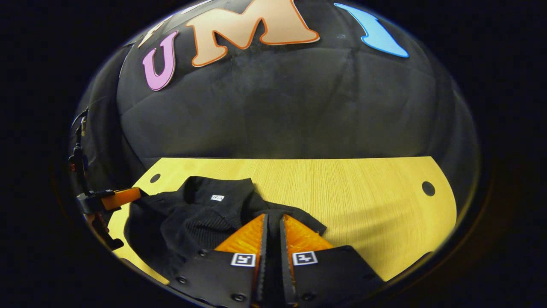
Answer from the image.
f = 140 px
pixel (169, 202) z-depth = 24 cm
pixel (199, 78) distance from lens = 29 cm
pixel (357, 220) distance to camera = 18 cm
